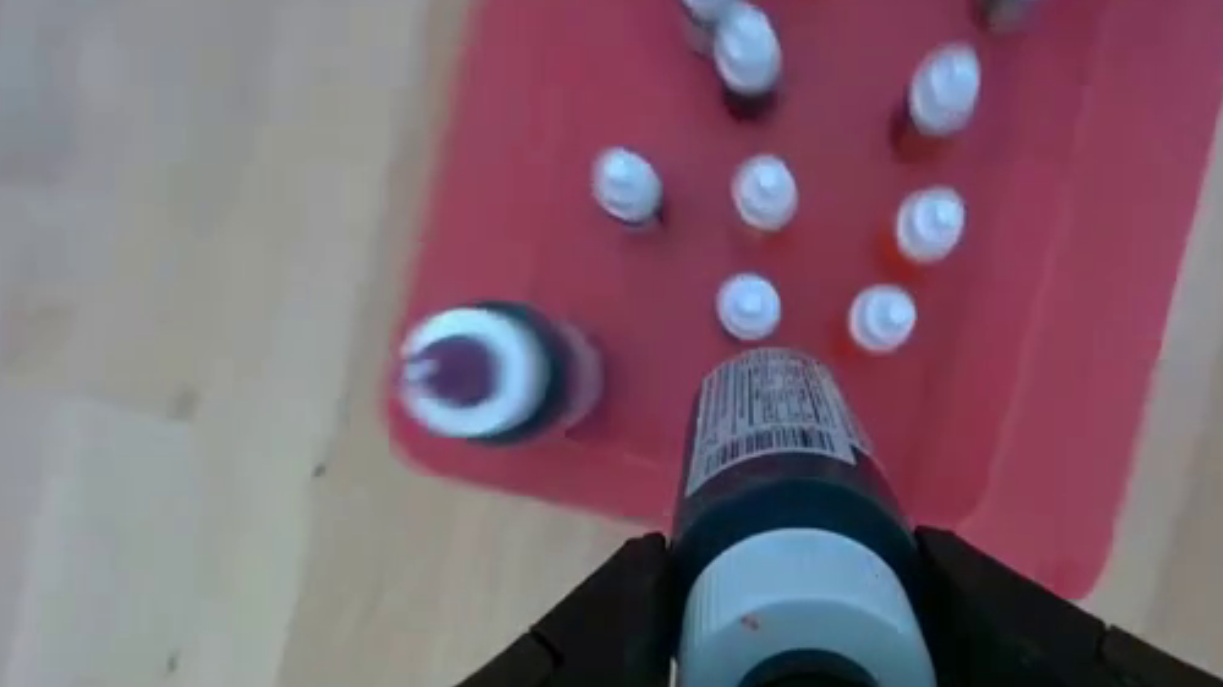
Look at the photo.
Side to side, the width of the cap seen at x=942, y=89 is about nineteen millimetres.
